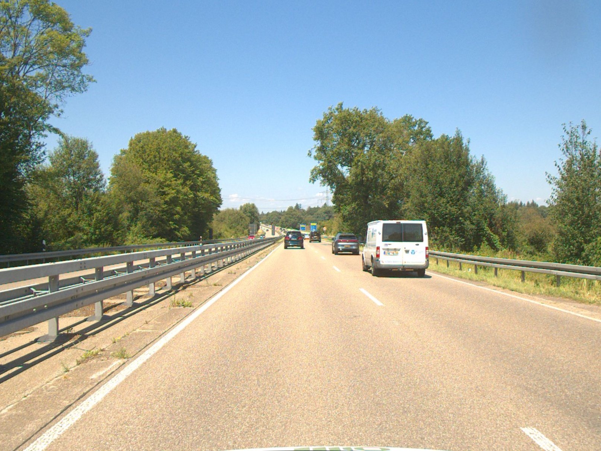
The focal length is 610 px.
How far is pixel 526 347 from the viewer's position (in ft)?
27.3

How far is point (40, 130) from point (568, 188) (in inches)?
1227

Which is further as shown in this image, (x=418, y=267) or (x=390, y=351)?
(x=418, y=267)

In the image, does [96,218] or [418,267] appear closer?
[418,267]

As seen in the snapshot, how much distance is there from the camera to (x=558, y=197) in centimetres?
2695

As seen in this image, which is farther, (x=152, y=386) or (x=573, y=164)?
(x=573, y=164)

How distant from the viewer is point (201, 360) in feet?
24.3

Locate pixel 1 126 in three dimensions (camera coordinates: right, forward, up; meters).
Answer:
(-15.25, 31.13, 4.79)

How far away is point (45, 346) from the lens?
8.32 metres

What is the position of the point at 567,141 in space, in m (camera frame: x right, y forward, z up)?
(11.95, 27.01, 3.57)

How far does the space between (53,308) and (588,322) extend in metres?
8.88

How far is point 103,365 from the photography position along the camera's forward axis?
704 centimetres

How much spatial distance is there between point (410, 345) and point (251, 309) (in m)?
4.73

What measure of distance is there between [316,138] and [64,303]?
66557 mm

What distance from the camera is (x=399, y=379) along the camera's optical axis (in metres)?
6.49

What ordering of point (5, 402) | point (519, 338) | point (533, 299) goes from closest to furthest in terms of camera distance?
1. point (5, 402)
2. point (519, 338)
3. point (533, 299)

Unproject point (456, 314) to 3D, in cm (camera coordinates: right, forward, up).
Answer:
(306, 1187, -166)

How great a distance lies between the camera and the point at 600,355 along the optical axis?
27.4 ft

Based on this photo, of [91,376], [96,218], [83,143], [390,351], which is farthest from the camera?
[83,143]

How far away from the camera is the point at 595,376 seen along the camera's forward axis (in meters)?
6.66

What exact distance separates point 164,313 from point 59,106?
113 feet

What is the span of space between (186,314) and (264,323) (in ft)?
6.19

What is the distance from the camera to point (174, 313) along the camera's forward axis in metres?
11.9
